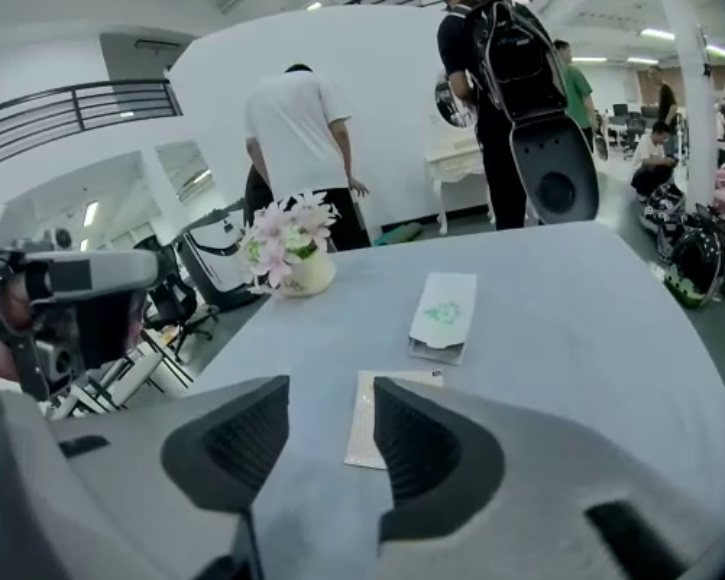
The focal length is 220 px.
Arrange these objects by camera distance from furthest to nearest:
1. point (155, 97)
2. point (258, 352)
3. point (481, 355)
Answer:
point (155, 97) → point (258, 352) → point (481, 355)

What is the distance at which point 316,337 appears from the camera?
336 mm

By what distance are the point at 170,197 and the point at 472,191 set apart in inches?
148.78

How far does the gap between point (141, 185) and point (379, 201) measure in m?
4.596

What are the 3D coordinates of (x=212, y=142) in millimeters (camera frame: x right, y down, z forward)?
(-2124, -2132, 2265)

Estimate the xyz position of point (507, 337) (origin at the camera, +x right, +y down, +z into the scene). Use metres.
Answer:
(0.168, 0.057, 0.235)

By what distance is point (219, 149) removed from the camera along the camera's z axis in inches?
91.01

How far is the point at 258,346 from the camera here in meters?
0.351

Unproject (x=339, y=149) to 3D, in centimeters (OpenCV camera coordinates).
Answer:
(-9.9, -70.2, 95.9)

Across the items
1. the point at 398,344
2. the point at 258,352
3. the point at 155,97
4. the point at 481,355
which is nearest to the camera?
the point at 481,355

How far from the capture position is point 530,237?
353 mm

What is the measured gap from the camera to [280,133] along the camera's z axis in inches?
33.07

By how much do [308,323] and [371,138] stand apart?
7.783ft

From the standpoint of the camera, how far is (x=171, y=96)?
73.60 inches

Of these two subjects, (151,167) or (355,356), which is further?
(151,167)

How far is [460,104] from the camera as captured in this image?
1.696 meters

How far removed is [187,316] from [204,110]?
288.6 cm

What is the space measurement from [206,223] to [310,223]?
2150 mm

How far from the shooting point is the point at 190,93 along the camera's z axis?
6.001 feet

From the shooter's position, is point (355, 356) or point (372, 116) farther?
point (372, 116)

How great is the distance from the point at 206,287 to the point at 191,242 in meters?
0.545

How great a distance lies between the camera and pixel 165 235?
18.162 ft

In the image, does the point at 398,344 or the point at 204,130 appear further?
the point at 204,130
